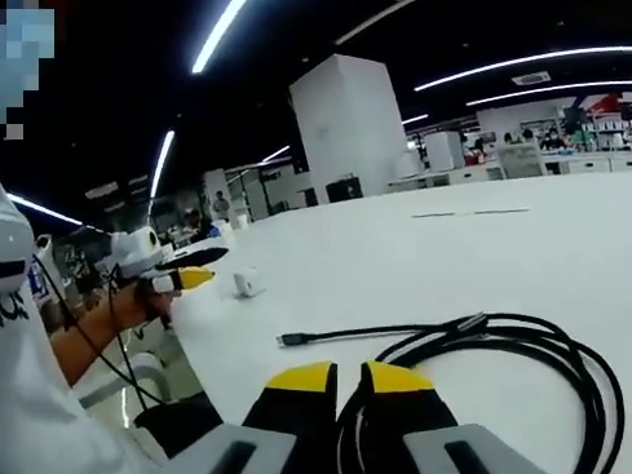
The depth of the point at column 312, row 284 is 0.39 m.
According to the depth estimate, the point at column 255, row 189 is 5.77 m from the camera.
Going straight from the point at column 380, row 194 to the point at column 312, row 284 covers 3.14 m.
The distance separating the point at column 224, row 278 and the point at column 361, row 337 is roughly 0.42 m.
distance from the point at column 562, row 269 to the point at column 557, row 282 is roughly 0.03 m
